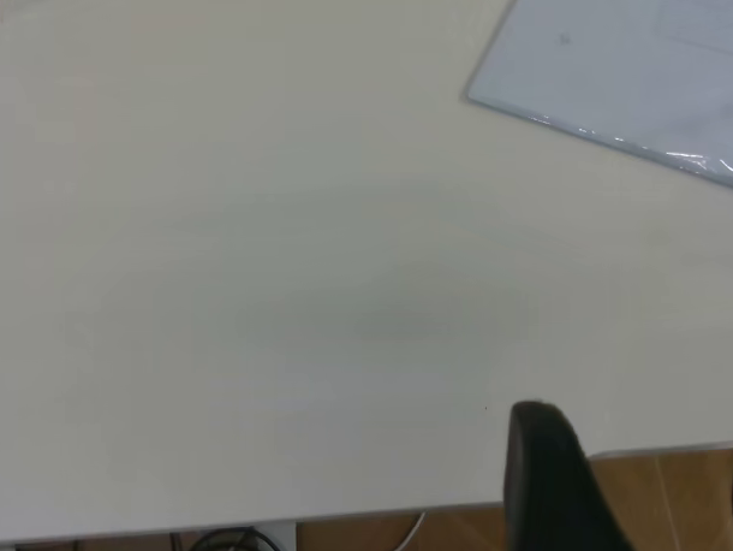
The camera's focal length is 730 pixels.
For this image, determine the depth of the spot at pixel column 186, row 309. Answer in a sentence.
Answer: The camera is 507 mm from the spot at pixel column 186, row 309.
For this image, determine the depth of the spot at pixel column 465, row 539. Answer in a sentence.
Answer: The camera is 1197 mm from the spot at pixel column 465, row 539.
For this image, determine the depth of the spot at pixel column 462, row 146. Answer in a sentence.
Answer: The camera is 556 mm from the spot at pixel column 462, row 146.
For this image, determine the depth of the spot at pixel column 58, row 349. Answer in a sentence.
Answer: The camera is 499 mm from the spot at pixel column 58, row 349.
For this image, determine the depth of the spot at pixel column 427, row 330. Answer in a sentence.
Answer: The camera is 491 mm from the spot at pixel column 427, row 330.
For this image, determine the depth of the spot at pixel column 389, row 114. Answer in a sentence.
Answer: The camera is 573 mm from the spot at pixel column 389, row 114.
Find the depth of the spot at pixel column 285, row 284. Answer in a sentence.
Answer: The camera is 512 mm from the spot at pixel column 285, row 284.
